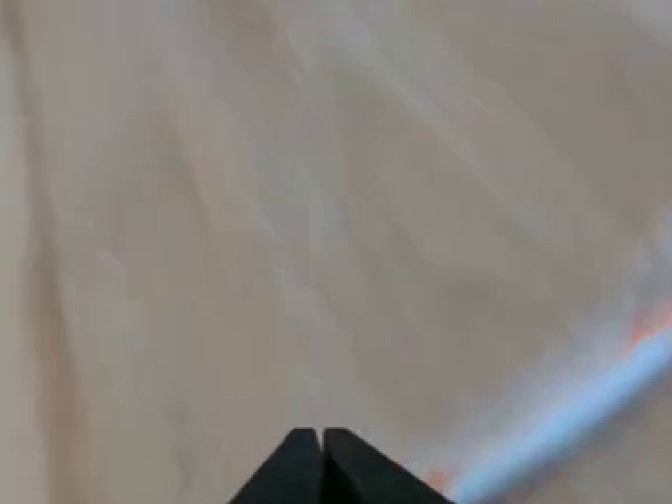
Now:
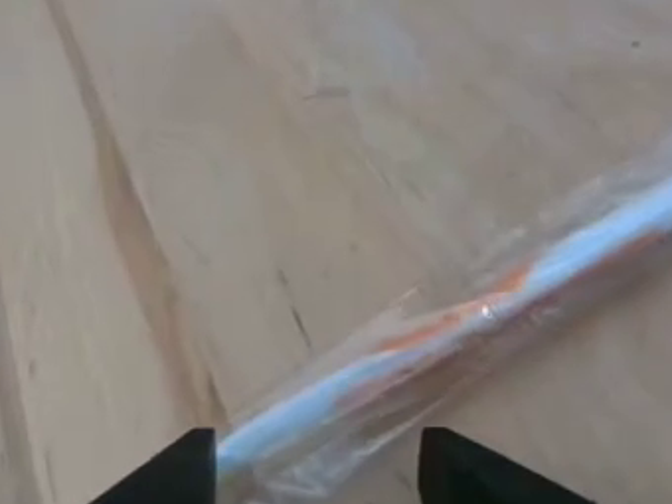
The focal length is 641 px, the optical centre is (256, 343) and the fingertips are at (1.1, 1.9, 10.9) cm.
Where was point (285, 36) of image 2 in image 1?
[226, 175]
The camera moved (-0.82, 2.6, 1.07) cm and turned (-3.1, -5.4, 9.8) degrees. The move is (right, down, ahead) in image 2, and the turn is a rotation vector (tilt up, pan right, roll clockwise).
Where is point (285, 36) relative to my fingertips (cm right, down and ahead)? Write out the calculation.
Same point in image 1: (226, 175)
Lens distortion: small
Corrected for the turn = (226, 175) rotated by (3.1, 5.4, -9.8) degrees = (255, 140)
Shift in y = 140 - 36 = 104 px
Pixels from centre = 140 - 343 = -203 px
Depth = (focal length * move down - pixels from centre * move ahead) / shift = (641 * 2.6 - (-203) * 1.07) / 104 = (1666.6 - (-217.21)) / 104 = 1883.81 / 104 = 18.1 cm
Right of the camera = (x - centre x) * depth / focal length = (285 - 256) * 18.1 / 641 = 0.8 cm
Down from the camera = (y - centre y) * depth / focal length = (36 - 343) * 18.1 / 641 = -8.7 cm
Offset = (right, down, depth) - fingertips = (0.8, -8.7, 18.1) - (1.1, 1.9, 10.9) = (-0.3, -10.6, 7.2) cm
Between the fingers? no
